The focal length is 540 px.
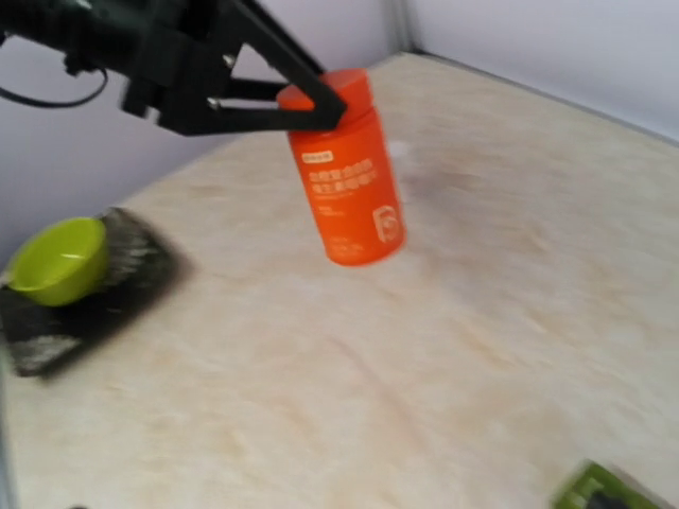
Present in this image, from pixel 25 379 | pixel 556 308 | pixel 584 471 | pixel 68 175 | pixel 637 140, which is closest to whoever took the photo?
pixel 584 471

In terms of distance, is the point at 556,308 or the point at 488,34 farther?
the point at 488,34

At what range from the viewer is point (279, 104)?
0.909 ft

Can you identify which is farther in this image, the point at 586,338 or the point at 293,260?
the point at 293,260

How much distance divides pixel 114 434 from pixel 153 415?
38 mm

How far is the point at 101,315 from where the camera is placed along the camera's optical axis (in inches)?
20.47

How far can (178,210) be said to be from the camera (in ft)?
2.148

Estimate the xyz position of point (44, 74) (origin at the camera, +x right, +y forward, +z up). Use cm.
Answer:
(-36.8, 61.8, 22.8)

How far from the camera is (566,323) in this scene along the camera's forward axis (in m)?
0.392

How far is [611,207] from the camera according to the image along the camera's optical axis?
1.543ft

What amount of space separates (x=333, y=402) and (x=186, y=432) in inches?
4.72

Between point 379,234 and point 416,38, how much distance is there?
669mm

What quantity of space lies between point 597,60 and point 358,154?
0.462 metres

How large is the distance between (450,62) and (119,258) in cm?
57.7

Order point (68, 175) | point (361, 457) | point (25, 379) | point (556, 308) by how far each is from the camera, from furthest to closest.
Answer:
point (68, 175)
point (25, 379)
point (556, 308)
point (361, 457)

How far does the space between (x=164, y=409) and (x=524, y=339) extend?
0.292 metres

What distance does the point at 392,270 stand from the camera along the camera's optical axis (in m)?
0.483

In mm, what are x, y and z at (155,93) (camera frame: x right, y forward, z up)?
(-82, 236, 74)

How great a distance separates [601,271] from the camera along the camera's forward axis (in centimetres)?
41.9

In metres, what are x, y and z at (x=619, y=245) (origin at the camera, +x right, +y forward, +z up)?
(0.245, 0.434, 0.008)

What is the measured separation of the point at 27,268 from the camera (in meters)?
0.555

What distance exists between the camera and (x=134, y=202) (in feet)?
2.296
